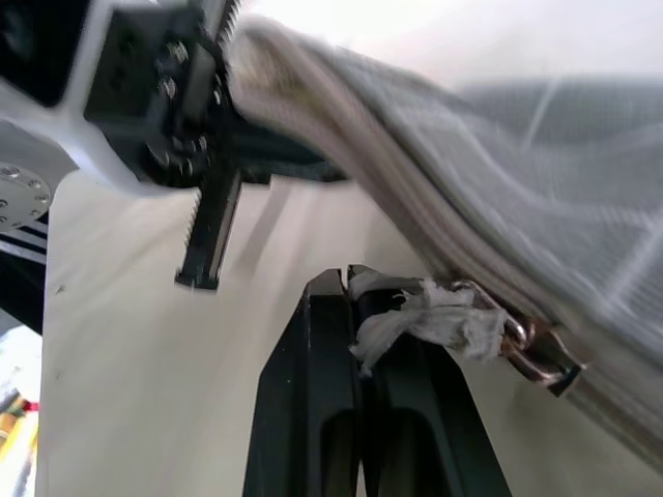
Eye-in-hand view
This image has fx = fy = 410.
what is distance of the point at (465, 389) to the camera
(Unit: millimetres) 61 millimeters.
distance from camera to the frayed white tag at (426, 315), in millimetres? 66 millimeters.
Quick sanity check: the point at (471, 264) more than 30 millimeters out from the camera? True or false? True.
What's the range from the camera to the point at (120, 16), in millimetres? 102 millimeters.
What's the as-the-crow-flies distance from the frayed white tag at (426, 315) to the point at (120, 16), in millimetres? 103 millimeters.
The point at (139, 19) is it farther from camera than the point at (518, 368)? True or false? True.
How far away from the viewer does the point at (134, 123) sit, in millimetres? 108 millimeters.
